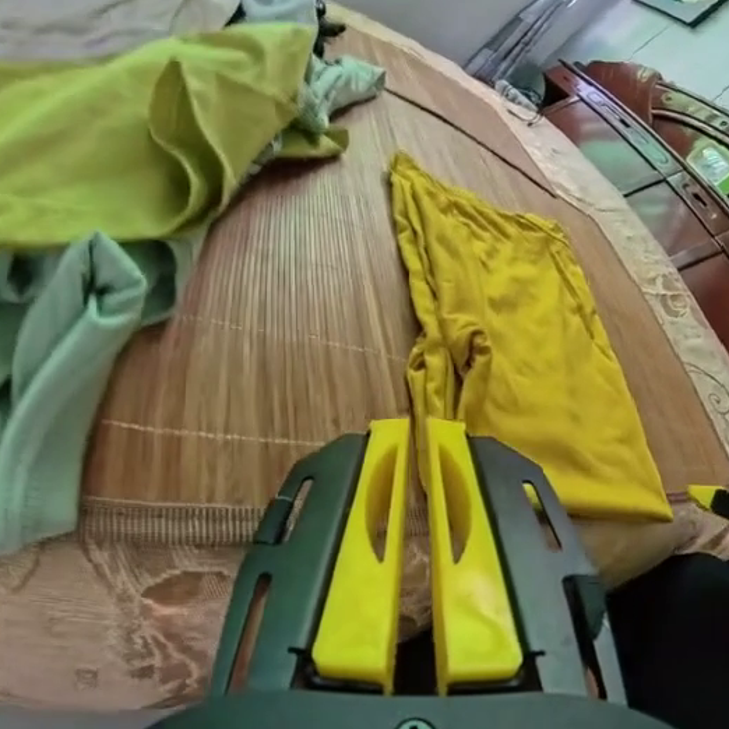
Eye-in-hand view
- which is deeper the surface at (523, 354) or the surface at (690, 219)
- the surface at (690, 219)
- In terms of distance to the camera, which is greater: the surface at (233, 306) or the surface at (676, 148)?
- the surface at (676, 148)
- please estimate depth for the surface at (538, 178)
- about 0.955 metres
- Does the surface at (154, 395) fall at a range of less than 0.29 metres from the camera?
- yes
- Tell me the distance between the camera and the surface at (678, 214).
- about 1.041 metres
- If you measured straight from the surface at (690, 219) to the surface at (233, 306) with a ruler, what would you get?
- about 1.466 metres
